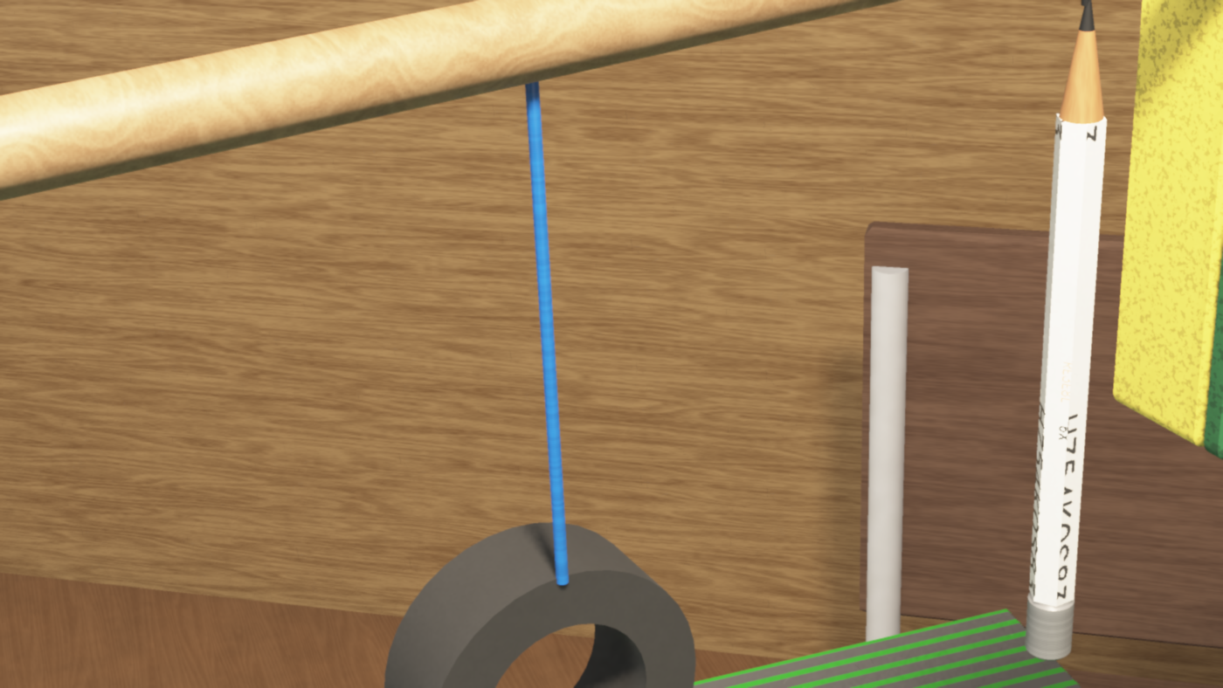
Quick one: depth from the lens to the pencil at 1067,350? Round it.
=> The camera's distance to the pencil at 1067,350 comes out to 0.4 m.
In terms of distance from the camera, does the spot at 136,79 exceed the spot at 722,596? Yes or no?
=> no
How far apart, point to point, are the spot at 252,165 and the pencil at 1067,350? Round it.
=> As the crow flies, the spot at 252,165 to the pencil at 1067,350 is 2.1 m.
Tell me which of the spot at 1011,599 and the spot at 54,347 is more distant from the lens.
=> From the camera's viewpoint, the farther of the spot at 1011,599 and the spot at 54,347 is the spot at 54,347.
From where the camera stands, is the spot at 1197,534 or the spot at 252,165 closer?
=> Of the spot at 1197,534 and the spot at 252,165, the shallower in depth is the spot at 1197,534.
